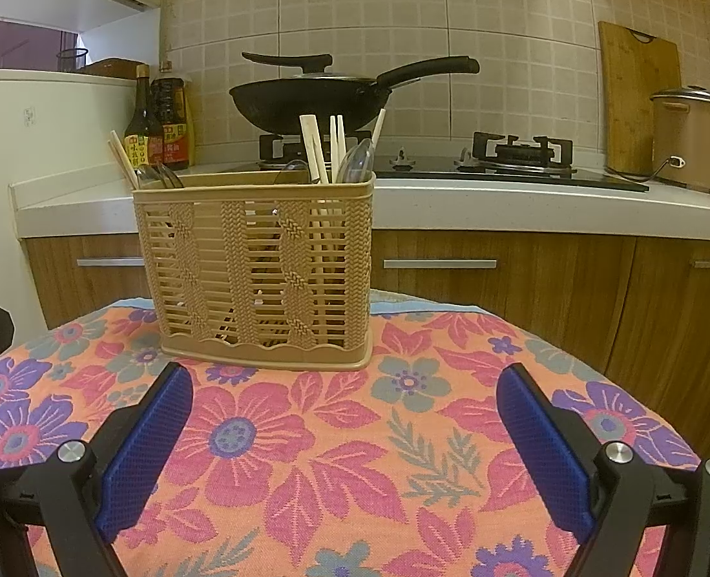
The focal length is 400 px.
camera range to the point at column 402, row 500 (centimetres): 19.5
point-to-point distance the tan plastic utensil basket located at column 261, row 264–the flowered cloth located at column 349, row 490 (centimetres): 16.3
the point at column 602, row 163 minus the tan plastic utensil basket located at column 261, row 264 depth (centimetres): 66.7
depth to the flowered cloth located at column 349, row 490 (centimetres): 20.3
farther-by the point at column 359, row 124 vs the kitchen counter located at column 543, row 205 (centimetres): 25.3
the point at column 672, row 277 vs the point at column 291, row 151 closest: point at column 672, row 277
estimated 3D distance, the point at column 602, row 163 to the kitchen counter located at column 543, row 205 (centimetres): 73.9
